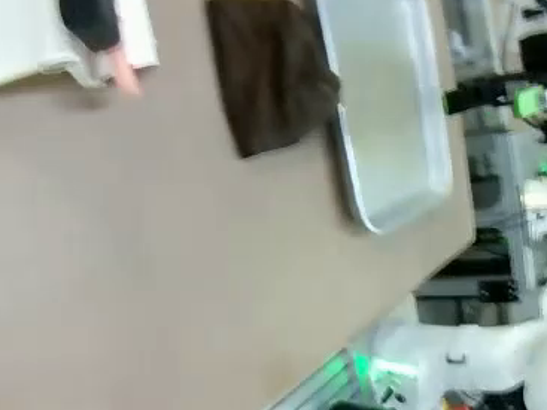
Tell me how far into the scene the spot at x=418, y=43 sits, measured from the camera. (Unit: centimeters) Return JSON.
=> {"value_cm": 82.8}
Tell me how far into the scene the spot at x=525, y=105 sits, measured from the camera. (Unit: centimeters) Return JSON.
=> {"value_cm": 50.5}
Tell me how far into the scene the cloth at x=270, y=75 sits, measured from the camera. (Unit: centimeters) Return JSON.
=> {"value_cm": 55.1}
Tell me how far into the scene the table at x=51, y=272 sits, measured from the camera. (Unit: centimeters) Return JSON.
=> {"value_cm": 37.0}
Tell me how far into the scene the spot at x=544, y=102 sits, measured from the camera. (Unit: centimeters) Return JSON.
=> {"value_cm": 50.1}
Tell me how far into the scene the spot at x=29, y=145 sits, measured from the camera. (Unit: centimeters) Return JSON.
=> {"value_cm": 36.5}
Give the depth of the spot at x=489, y=339 relative to the camera. (Unit: centimeters) Return JSON.
=> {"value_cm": 83.5}
